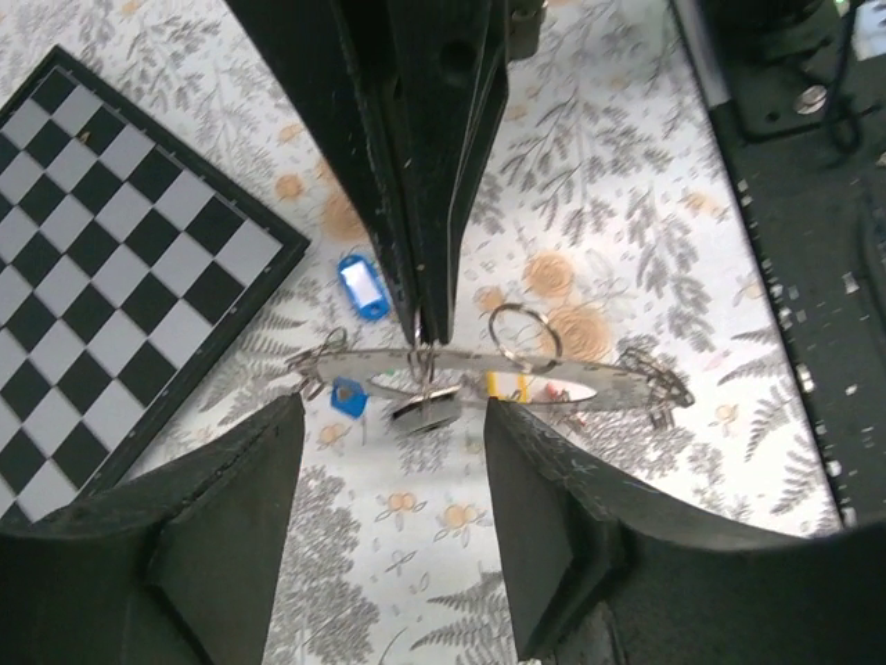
How long is a straight line from the fingertips to the blue-tagged key at [357, 273]? Round it. Reply in plain English.
Around 10 inches to the blue-tagged key at [357, 273].
